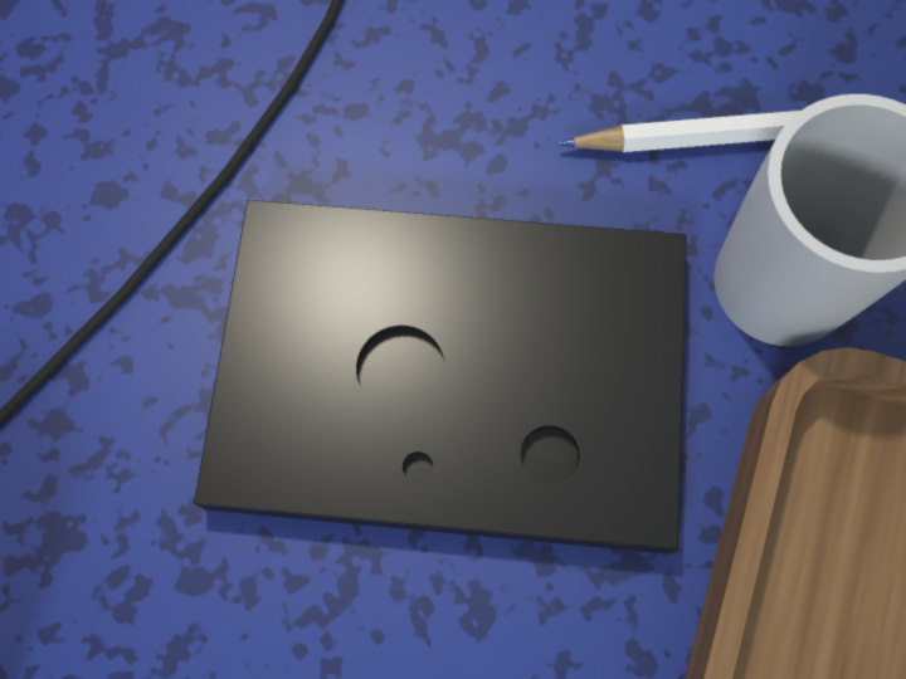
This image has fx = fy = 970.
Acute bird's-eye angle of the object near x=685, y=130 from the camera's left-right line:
5°
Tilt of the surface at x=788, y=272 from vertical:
2°
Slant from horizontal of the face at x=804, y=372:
0°
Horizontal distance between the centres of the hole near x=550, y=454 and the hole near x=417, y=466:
41 millimetres
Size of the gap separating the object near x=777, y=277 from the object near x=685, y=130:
28 millimetres
